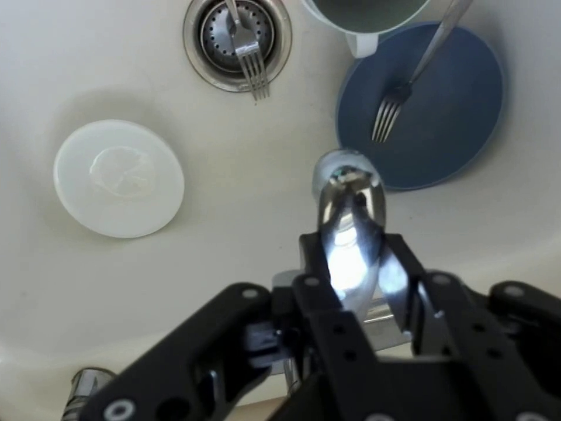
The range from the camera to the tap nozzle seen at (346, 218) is 161mm.
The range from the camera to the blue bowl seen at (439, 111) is 456mm.
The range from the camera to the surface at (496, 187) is 441mm.
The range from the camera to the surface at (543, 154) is 394mm.
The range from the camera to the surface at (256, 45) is 453mm.
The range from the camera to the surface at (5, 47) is 413mm.
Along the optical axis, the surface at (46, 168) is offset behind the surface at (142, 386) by 379mm.
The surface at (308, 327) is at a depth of 98mm.
